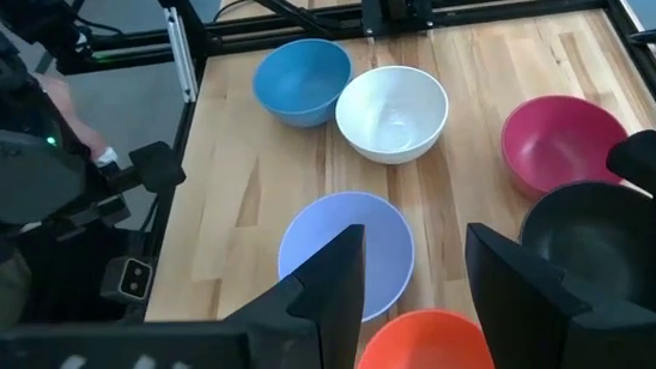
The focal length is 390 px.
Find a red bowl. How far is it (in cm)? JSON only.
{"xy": [560, 134], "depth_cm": 52.3}
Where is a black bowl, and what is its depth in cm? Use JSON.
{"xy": [597, 228], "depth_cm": 40.0}
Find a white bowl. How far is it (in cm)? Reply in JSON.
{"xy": [393, 100], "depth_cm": 57.5}
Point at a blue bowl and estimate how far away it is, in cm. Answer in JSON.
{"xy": [302, 76], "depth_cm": 62.8}
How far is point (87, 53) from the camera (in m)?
0.732
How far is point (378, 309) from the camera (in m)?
0.394
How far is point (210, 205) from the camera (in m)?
0.555
